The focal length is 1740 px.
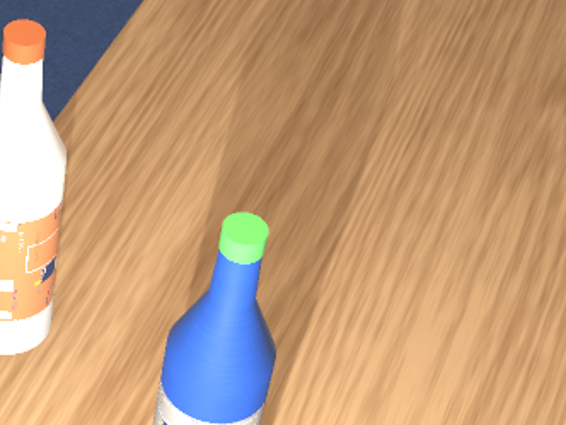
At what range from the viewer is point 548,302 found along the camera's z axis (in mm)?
1549

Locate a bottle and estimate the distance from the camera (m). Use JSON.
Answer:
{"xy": [210, 400], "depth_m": 1.177}

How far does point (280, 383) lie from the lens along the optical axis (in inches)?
56.33

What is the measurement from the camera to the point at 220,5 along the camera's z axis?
5.865 feet

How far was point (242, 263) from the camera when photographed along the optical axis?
1.120 meters

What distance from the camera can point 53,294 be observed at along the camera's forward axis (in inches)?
55.46

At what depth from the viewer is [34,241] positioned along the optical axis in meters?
1.325

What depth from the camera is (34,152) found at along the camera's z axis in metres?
1.274
